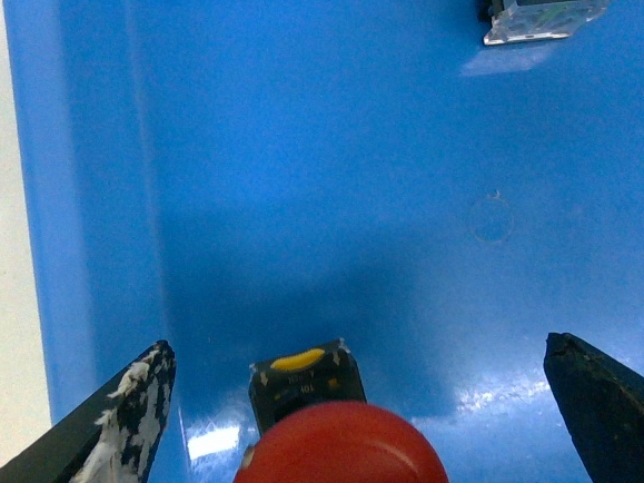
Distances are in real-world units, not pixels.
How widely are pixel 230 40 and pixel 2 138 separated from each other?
0.265 feet

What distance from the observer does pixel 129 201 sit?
0.449 ft

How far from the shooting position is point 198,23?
0.496 feet

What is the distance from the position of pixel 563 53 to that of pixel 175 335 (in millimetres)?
164

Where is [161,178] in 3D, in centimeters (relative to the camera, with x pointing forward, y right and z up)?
(14.5, -5.1, 2.0)

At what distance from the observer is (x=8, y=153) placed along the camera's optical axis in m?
0.147

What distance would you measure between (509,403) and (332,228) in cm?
8.2

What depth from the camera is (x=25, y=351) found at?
0.140 metres

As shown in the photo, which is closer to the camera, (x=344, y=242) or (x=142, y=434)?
(x=142, y=434)

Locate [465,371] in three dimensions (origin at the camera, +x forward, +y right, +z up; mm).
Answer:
(146, 47, -43)

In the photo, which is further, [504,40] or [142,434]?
[504,40]

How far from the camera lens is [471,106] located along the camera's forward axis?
0.512 ft

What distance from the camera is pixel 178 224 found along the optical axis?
14.4cm

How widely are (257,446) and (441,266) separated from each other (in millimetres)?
94

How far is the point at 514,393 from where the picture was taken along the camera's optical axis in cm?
14.5

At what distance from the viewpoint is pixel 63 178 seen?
0.119m

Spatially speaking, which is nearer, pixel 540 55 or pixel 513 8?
pixel 513 8
